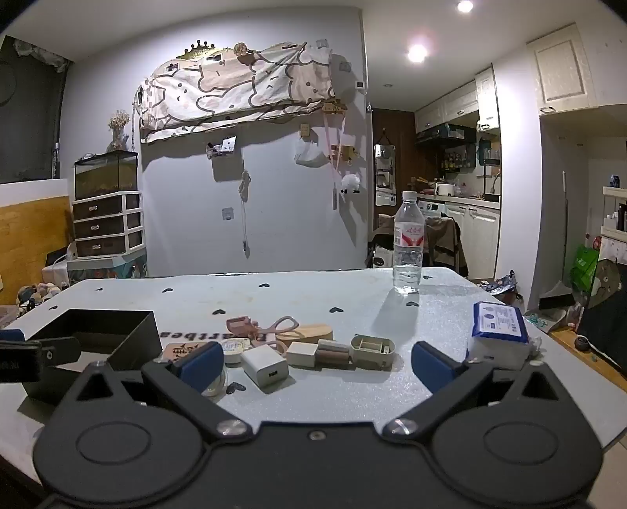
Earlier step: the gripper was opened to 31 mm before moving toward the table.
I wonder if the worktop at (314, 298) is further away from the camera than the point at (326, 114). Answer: no
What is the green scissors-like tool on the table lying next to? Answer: It's pinkish-brown, not green; it lies by a wooden piece.
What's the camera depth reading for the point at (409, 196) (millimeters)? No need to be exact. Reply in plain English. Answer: The depth is 611 millimeters.
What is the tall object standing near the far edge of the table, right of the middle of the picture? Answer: It is a clear plastic bottle with a white cap.
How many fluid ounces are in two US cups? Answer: Two US cups contain 16 US fluid ounces.
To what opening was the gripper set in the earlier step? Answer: 31 mm
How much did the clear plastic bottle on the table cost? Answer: The photo can't show what the bottle cost, so I can't tell.
